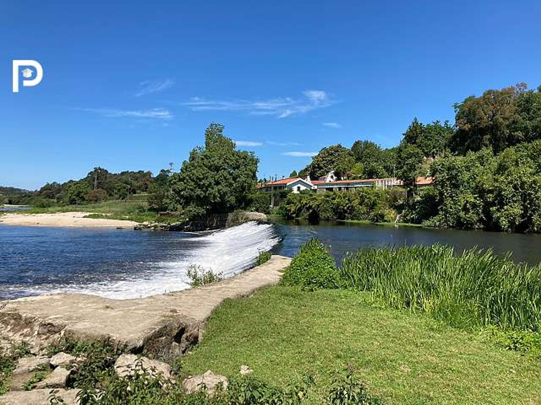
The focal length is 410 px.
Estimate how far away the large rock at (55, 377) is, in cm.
428.5
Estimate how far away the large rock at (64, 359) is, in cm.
481.2
